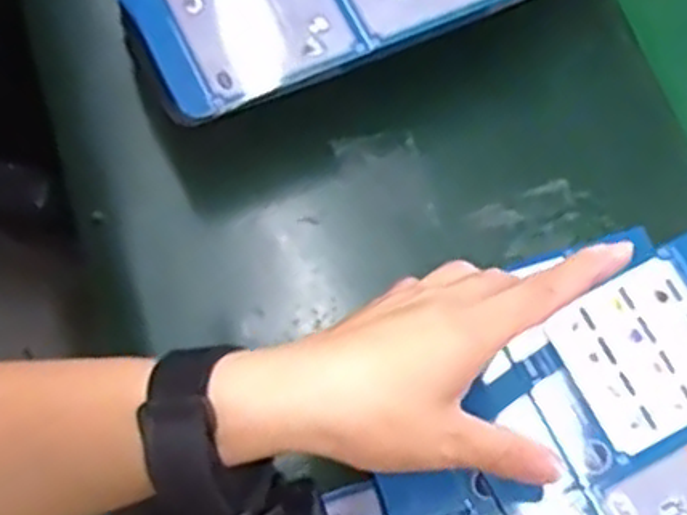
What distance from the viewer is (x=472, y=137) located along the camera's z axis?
0.503 metres

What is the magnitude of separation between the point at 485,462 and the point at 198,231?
206mm

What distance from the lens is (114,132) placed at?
0.502m

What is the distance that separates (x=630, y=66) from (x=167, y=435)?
1.085 ft

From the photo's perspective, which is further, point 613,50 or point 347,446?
point 613,50

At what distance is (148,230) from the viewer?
480 millimetres

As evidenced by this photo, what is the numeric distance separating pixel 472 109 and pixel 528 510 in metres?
0.222

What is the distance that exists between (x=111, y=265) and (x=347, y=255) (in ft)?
0.380

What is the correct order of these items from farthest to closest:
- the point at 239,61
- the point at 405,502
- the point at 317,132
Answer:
the point at 317,132, the point at 239,61, the point at 405,502

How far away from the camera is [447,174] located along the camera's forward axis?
49.3 cm

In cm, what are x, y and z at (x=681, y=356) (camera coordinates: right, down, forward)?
(15.0, 4.4, 40.3)

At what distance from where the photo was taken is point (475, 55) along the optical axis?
1.720 ft

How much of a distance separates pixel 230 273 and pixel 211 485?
0.159m

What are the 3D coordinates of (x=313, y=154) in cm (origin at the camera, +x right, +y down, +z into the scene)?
(-1.5, -5.3, 49.6)

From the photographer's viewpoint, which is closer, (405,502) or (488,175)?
(405,502)

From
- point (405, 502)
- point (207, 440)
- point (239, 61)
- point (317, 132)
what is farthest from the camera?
point (317, 132)

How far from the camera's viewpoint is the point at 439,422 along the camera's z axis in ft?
1.091

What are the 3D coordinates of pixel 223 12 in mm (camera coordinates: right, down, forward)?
(-56, -117, 469)

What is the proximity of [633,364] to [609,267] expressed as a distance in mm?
64

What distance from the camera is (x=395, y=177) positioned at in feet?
1.616

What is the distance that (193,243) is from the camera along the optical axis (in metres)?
0.477

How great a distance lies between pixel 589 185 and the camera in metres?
0.484

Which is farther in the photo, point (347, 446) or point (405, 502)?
point (405, 502)
